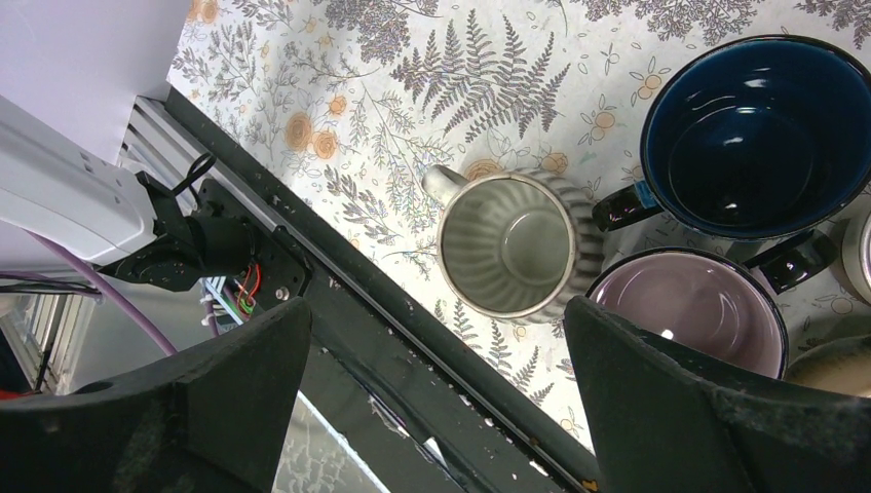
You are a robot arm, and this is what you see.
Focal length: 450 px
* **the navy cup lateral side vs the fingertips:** right
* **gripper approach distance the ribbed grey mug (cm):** 13
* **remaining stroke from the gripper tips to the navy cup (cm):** 13
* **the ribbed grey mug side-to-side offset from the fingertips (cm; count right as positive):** 6
